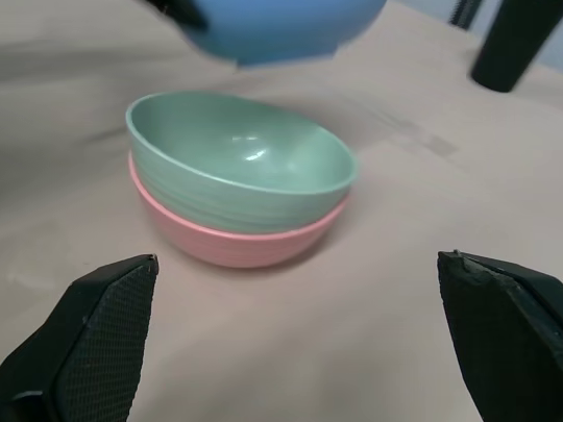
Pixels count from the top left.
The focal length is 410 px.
[request] Is it more than 100 millimeters from the camera to pixel column 131, row 324?
[reply] no
[request] Compare the depth of pixel column 102, row 291 and the pink bowl located at column 235, row 238; which is closer to the camera?
[reply] pixel column 102, row 291
